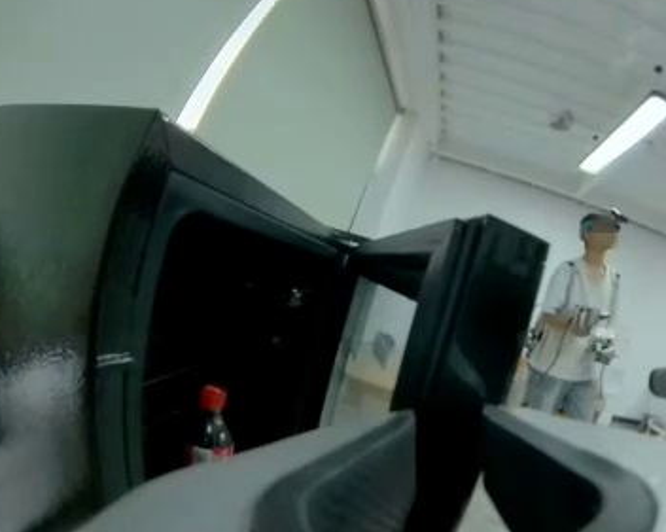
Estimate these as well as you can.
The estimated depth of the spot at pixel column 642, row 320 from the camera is two hundred seventeen centimetres.
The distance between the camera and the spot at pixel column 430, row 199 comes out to three hundred thirty-two centimetres.
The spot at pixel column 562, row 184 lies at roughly two hundred seventy-one centimetres from the camera.
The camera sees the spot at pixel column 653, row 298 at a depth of two hundred thirteen centimetres.
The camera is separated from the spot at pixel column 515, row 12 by one hundred twenty-five centimetres.
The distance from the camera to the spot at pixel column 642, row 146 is one hundred forty-nine centimetres.
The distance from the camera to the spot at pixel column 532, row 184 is two hundred ninety-one centimetres.
